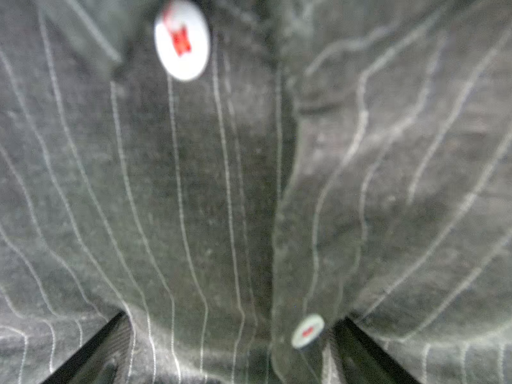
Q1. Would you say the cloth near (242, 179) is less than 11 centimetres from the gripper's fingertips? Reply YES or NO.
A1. YES

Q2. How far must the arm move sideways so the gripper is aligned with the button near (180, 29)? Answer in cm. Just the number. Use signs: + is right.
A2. -0.9

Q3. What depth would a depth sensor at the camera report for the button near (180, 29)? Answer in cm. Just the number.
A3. 4.6

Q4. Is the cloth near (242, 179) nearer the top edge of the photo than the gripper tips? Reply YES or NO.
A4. YES

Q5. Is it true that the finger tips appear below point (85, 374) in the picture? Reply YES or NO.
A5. NO

